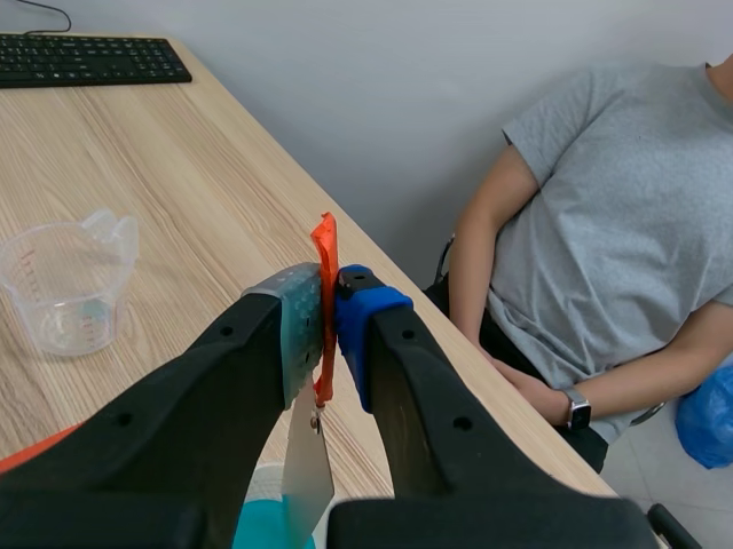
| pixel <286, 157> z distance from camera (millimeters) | 681 |
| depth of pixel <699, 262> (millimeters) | 676 |
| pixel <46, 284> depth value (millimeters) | 395 |
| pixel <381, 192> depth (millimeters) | 1035 |
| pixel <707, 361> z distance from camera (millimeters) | 728 |
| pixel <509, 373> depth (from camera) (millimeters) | 682 |
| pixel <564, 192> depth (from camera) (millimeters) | 748 |
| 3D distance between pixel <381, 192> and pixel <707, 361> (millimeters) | 696 |
